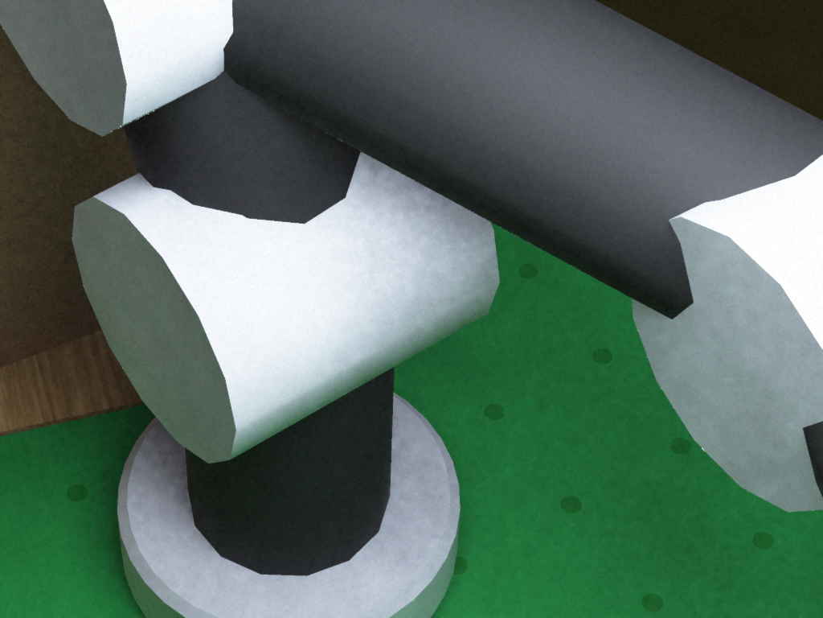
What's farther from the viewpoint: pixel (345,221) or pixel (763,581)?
pixel (763,581)

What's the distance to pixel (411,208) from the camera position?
about 0.879 meters

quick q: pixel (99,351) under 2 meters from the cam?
yes

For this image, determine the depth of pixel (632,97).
about 0.798 meters

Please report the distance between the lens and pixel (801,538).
about 1.057 meters

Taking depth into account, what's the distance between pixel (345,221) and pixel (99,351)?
about 0.262 meters

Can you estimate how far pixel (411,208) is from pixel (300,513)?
about 0.144 meters

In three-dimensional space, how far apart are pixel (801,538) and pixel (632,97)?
about 0.315 meters

